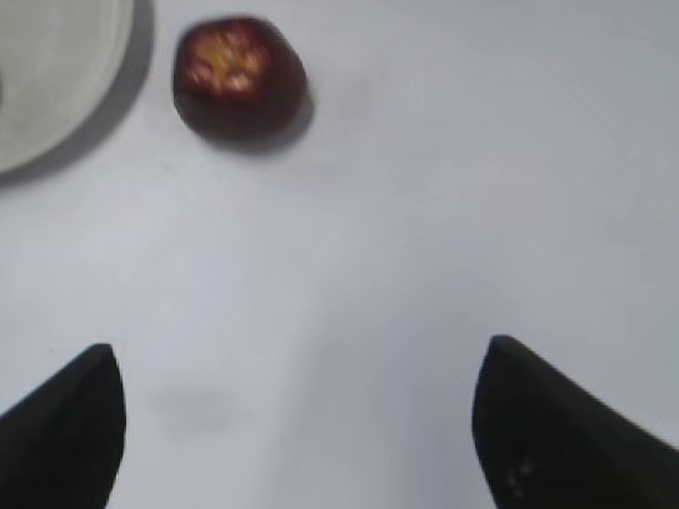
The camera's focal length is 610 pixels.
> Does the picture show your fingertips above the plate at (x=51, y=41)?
no
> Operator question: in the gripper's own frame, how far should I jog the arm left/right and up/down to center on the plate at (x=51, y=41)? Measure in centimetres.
left: 12.5cm, up: 4.5cm
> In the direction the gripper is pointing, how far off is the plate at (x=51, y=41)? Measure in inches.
9.5in
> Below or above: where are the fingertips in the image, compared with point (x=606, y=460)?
above
